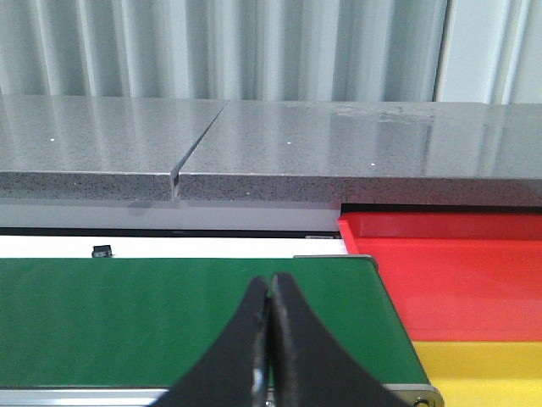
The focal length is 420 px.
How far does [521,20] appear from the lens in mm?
994

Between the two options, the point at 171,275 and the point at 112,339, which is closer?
the point at 112,339

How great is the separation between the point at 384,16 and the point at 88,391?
3.349 ft

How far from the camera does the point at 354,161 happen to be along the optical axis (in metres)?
0.595

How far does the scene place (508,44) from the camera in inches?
40.28

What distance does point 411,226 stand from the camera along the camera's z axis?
567 millimetres

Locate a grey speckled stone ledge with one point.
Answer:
(339, 153)

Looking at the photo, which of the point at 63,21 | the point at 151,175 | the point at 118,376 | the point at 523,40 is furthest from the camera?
the point at 63,21

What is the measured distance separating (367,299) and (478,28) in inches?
36.84

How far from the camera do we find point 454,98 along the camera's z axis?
107.9 centimetres

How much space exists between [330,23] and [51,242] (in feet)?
2.671

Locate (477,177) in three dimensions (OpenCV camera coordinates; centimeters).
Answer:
(26.7, -2.0, 53.7)

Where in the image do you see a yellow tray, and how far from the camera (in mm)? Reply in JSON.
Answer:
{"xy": [483, 373], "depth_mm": 344}

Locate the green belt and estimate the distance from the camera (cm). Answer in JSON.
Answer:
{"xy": [170, 315], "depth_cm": 31.5}

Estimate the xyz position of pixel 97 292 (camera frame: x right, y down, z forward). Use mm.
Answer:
(-138, 80, 340)

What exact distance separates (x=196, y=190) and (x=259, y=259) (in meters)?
0.186

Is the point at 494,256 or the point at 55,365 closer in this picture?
the point at 55,365

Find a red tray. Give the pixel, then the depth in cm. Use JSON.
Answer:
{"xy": [449, 271], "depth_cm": 49.8}

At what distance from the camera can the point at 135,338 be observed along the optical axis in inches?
11.45

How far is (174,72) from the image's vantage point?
43.69 inches

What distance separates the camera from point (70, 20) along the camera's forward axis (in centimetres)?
108.7
